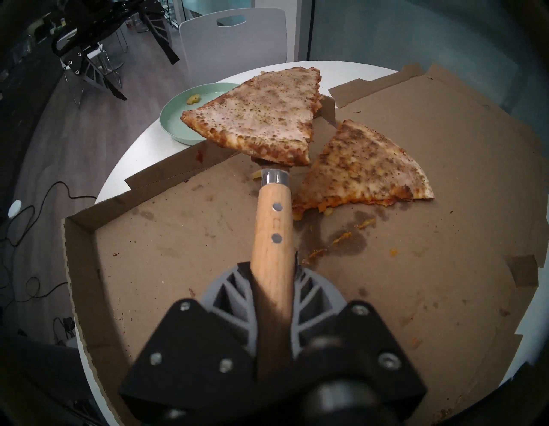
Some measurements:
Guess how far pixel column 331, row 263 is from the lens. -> 22.1 cm
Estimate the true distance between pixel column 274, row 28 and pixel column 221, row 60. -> 27.0 cm
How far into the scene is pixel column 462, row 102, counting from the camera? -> 42.6 cm
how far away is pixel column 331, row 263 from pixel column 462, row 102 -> 57.2 cm
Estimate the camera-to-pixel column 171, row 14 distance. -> 333.0 cm
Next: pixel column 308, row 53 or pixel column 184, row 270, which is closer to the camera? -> Pixel column 184, row 270
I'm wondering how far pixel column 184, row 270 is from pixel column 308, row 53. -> 122.1 cm
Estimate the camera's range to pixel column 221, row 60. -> 79.9 cm
